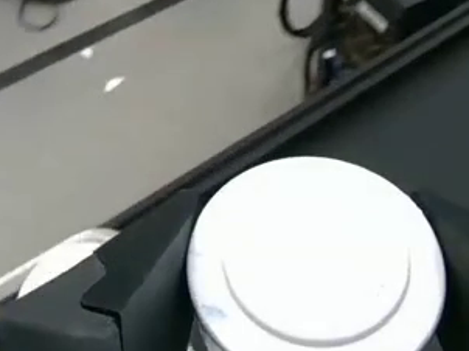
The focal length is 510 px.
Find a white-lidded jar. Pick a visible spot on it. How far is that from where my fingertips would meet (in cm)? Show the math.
Where the fingertips would meet: pixel (305, 222), depth ≈ 11.0 cm
White-lidded jar: pixel (314, 266), depth ≈ 8.7 cm
Forward = object depth - fingertip depth = 8.7 - 11.0 = -2.3 cm
Right of the fingertips ≈ 0.0 cm
Down from the fingertips ≈ 0.4 cm
Straight-line distance = sqrt(forward^2 + right^2 + down^2) = sqrt((-2.3)^2 + 0.0^2 + 0.4^2) = 2.3 cm
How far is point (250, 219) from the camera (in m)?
0.093
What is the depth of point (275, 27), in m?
1.678
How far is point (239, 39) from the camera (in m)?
1.650
